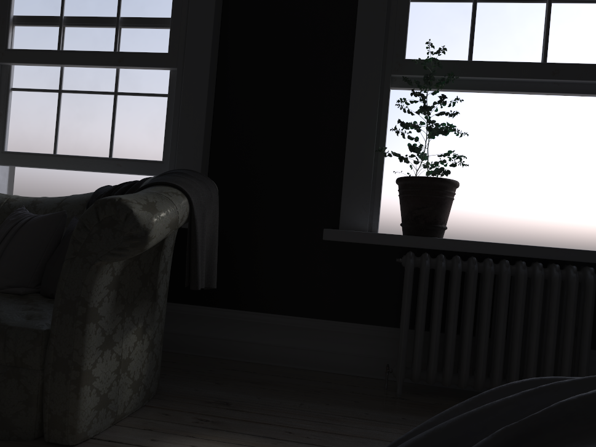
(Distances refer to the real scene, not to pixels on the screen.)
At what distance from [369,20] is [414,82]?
53 cm

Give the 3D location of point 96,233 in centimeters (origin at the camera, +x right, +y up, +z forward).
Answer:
(-74, -4, 201)

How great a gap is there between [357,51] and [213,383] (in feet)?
7.11

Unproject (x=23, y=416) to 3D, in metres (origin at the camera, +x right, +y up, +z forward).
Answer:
(-1.03, -0.73, 2.04)

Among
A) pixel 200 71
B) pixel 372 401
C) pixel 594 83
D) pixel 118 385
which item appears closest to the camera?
pixel 118 385

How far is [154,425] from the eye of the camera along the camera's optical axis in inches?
90.5

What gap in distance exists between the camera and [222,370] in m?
3.30

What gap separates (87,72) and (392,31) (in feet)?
6.96

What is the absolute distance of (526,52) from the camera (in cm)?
329

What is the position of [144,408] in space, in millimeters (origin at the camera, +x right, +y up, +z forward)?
(-710, -855, 2502)

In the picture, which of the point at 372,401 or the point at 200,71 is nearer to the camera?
the point at 372,401

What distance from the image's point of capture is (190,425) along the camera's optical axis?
234 centimetres

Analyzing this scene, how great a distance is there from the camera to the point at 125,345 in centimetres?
228

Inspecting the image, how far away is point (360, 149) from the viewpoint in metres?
3.39

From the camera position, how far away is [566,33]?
325cm

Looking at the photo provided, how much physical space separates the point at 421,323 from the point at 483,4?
1962 millimetres

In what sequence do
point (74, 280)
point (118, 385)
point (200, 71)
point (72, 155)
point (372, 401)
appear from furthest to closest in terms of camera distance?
point (72, 155), point (200, 71), point (372, 401), point (118, 385), point (74, 280)

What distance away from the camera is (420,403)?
9.66 feet

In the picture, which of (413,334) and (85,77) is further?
(85,77)

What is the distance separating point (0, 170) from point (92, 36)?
51.0 inches

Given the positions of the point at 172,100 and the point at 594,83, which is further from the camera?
the point at 172,100

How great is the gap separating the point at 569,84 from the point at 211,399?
2722mm

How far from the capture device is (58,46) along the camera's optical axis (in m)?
3.84
